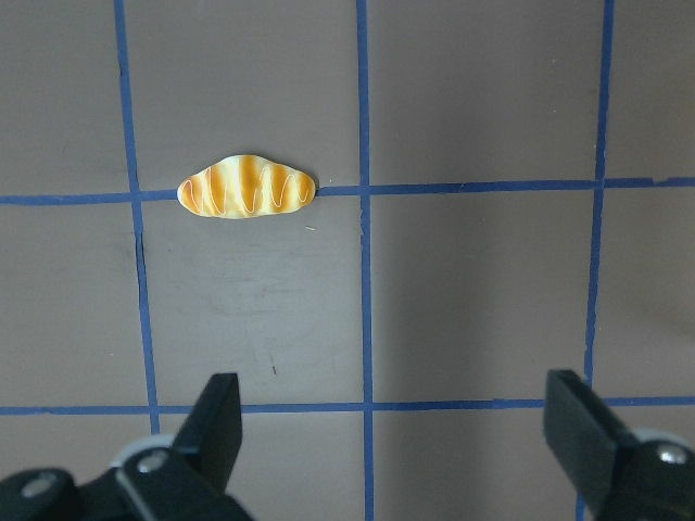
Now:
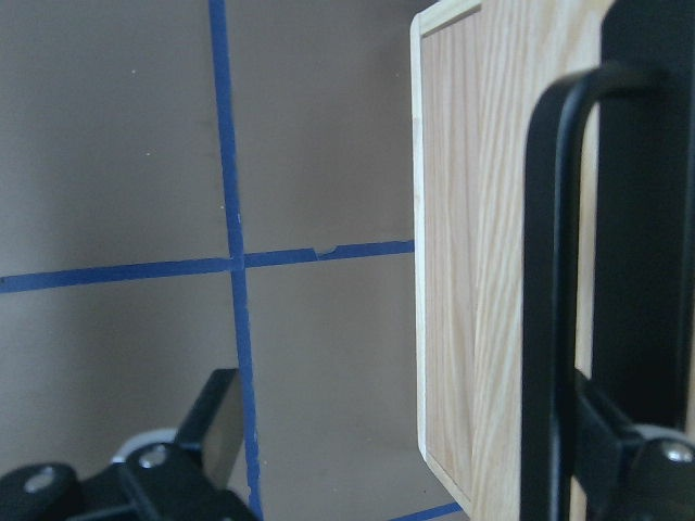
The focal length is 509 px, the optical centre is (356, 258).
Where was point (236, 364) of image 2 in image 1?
[589, 255]
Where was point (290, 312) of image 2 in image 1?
[630, 222]
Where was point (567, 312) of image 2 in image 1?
out of view
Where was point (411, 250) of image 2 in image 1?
out of view
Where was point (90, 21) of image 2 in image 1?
[534, 31]
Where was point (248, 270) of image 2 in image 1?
[605, 190]
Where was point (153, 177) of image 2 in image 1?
[555, 126]
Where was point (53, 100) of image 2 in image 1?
[507, 79]
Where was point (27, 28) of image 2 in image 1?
[500, 38]
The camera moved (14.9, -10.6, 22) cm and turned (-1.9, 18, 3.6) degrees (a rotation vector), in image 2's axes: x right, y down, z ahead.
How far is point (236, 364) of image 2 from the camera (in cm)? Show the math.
Same point in image 1: (589, 255)
Lens distortion: small
Without the rotation = (589, 255) rotated by (1.9, -18, -3.6) degrees = (414, 230)
Parallax in x = 414 − 236 = 178 px
Pixels from centre = 414 − 356 = 58 px
Depth = (focal length × move right − pixels from centre × move ahead) ÷ parallax = (509 × 14.9 − 58 × 22) ÷ 178 = (7584.1 − 1276) ÷ 178 = 6308.1 ÷ 178 = 35.4 cm
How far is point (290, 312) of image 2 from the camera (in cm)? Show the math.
Same point in image 1: (630, 222)
Lens distortion: small
Without the rotation = (630, 222) rotated by (1.9, -18, -3.6) degrees = (446, 199)
Parallax in x = 446 − 290 = 156 px
Pixels from centre = 446 − 356 = 90 px
Depth = (focal length × move right − pixels from centre × move ahead) ÷ parallax = (509 × 14.9 − 90 × 22) ÷ 156 = (7584.1 − 1980) ÷ 156 = 5604.1 ÷ 156 = 35.9 cm
